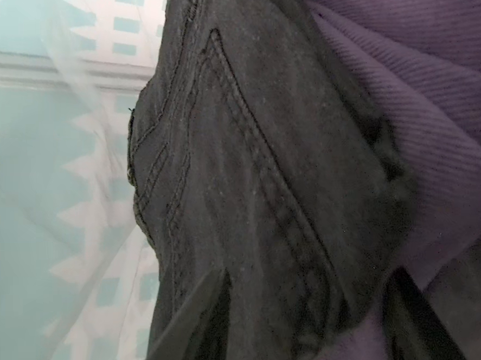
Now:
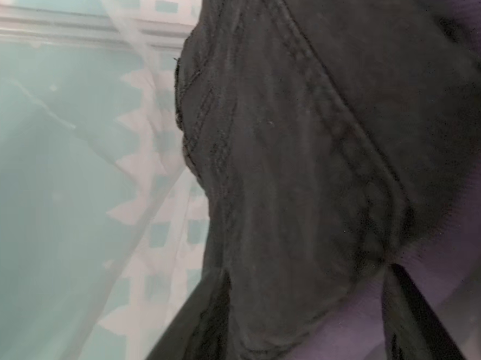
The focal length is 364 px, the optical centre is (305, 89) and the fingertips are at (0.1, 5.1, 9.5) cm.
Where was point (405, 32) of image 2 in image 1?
[331, 136]
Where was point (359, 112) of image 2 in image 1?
[301, 199]
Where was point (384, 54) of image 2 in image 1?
[318, 150]
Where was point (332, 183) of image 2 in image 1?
[274, 268]
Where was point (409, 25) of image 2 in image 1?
[334, 129]
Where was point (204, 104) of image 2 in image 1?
[158, 161]
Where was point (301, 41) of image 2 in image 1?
[249, 119]
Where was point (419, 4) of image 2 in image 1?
[346, 107]
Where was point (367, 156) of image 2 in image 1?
[307, 242]
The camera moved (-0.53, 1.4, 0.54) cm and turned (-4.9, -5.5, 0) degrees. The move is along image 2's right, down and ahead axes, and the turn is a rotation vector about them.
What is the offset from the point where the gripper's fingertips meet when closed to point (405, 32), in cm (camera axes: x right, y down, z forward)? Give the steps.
Same point in image 1: (331, 136)
Lens distortion: small, but non-square pixels can throw off triangulation
Depth by eye: about 8.3 cm
Right of the camera = (x - centre x) * depth / focal length = (405 - 305) * 8.3 / 364 = 2.3 cm
Down from the camera = (y - centre y) * depth / focal length = (32 - 89) * 8.3 / 364 = -1.3 cm
Offset = (right, down, depth) - fingertips = (2.3, -1.3, 8.3) - (0.1, 5.1, 9.5) = (2.2, -6.4, -1.2) cm
Between the fingers? no
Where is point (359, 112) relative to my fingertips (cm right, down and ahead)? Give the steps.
Same point in image 1: (301, 199)
Lens distortion: small, but non-square pixels can throw off triangulation
Depth by eye: about 9.4 cm
Right of the camera = (x - centre x) * depth / focal length = (359 - 305) * 9.4 / 364 = 1.4 cm
Down from the camera = (y - centre y) * depth / focal length = (112 - 89) * 9.4 / 364 = 0.6 cm
Offset = (right, down, depth) - fingertips = (1.4, 0.6, 9.4) - (0.1, 5.1, 9.5) = (1.3, -4.5, -0.1) cm
Between the fingers? no
